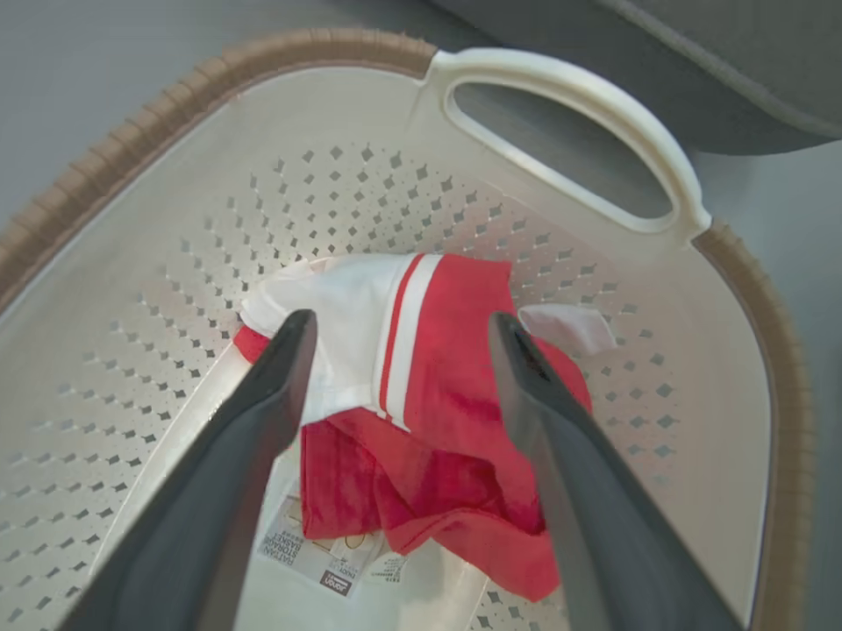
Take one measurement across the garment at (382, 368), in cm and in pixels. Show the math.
Real size: about 13.9 cm
Edge pixels: (365, 256), (410, 550)
Size in pixels = sqrt((410 - 365)^2 + (550 - 256)^2) = 297 px
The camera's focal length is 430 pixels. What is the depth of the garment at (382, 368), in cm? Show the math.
Distance from the camera = focal length * real size / size in pixels = 430 * 13.9 / 297 = 20.1 cm
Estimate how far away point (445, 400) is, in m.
0.171
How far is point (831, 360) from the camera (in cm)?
35.3
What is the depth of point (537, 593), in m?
0.162
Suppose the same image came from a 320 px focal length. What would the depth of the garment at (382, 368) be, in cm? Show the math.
Distance from the camera = focal length * real size / size in pixels = 320 * 13.9 / 297 = 15.0 cm
